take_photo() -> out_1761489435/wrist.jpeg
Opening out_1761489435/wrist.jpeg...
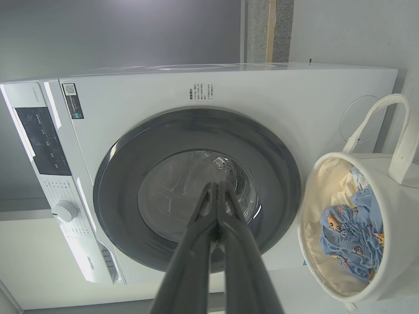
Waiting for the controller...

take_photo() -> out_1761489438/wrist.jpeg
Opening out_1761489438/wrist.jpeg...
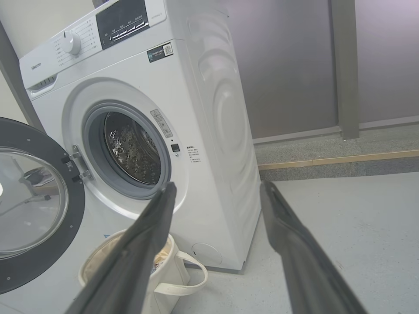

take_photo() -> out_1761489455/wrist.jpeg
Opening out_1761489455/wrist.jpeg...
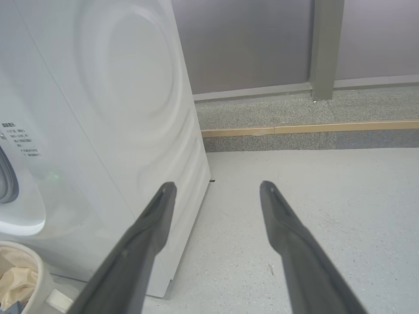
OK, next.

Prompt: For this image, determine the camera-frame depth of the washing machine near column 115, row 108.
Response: Its depth is about 339 mm.

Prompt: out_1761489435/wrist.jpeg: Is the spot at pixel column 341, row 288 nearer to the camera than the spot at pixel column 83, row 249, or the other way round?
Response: The closer one is the spot at pixel column 341, row 288.

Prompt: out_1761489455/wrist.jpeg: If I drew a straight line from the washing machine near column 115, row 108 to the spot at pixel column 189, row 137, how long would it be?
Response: Just about 288 mm.

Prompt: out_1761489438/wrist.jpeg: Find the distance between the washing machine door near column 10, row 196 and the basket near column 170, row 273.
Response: Around 472 mm, point to point.

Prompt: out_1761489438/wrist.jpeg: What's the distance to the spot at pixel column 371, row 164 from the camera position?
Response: Approximately 977 mm.

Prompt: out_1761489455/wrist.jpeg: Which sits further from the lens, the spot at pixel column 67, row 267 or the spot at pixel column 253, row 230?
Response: Farther: the spot at pixel column 253, row 230

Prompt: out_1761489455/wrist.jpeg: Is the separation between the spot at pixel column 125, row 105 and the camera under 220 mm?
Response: no

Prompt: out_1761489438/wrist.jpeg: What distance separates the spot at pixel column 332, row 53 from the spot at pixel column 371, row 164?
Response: 664 mm or so.

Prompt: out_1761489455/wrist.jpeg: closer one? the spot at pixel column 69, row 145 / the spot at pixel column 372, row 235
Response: The spot at pixel column 69, row 145 is nearer the lens.

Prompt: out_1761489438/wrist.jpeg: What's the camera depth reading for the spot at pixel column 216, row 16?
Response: Somewhere near 661 mm.

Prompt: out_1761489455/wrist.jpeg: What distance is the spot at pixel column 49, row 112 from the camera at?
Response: 244 mm or so.

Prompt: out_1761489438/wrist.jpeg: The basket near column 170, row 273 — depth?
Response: It's 589 mm away.

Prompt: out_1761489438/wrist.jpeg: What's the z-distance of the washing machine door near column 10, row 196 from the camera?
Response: About 571 mm from the camera.

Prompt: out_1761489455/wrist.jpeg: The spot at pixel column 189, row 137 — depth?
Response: Maybe 612 mm.

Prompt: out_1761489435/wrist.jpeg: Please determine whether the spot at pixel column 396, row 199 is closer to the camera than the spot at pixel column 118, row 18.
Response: yes

